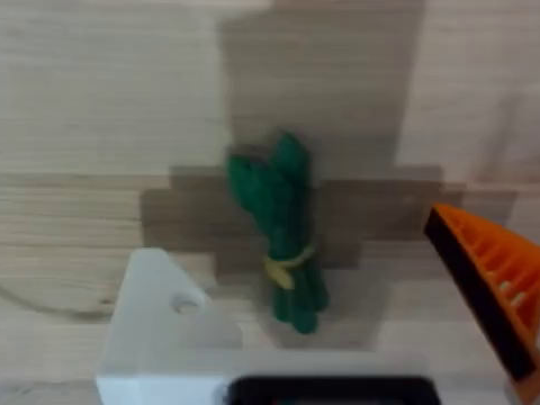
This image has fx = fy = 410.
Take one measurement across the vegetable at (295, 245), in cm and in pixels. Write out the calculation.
Physical size ≈ 8.4 cm
Endpoints: (265, 155), (319, 314)
Size in the image = √((319 − 265)² + (314 − 155)²) = 168 px
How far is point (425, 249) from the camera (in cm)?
21.0
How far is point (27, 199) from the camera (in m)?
0.189
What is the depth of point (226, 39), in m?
0.159
